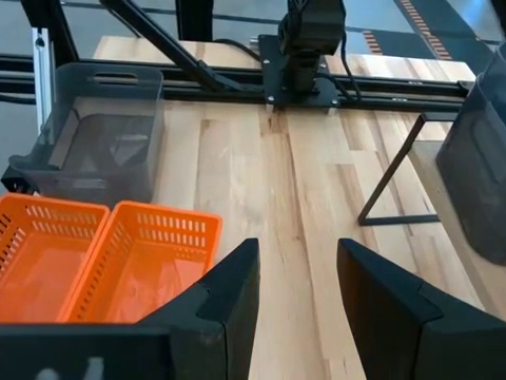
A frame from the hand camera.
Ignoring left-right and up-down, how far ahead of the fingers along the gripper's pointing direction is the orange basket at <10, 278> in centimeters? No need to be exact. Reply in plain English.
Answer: The gripper's remaining advance to be level with the orange basket at <10, 278> is 20 centimetres.
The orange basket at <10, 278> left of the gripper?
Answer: Yes
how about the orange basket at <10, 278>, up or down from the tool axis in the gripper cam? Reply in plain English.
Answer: To aim directly at the orange basket at <10, 278>, the end effector must shift, in its own camera frame, down.
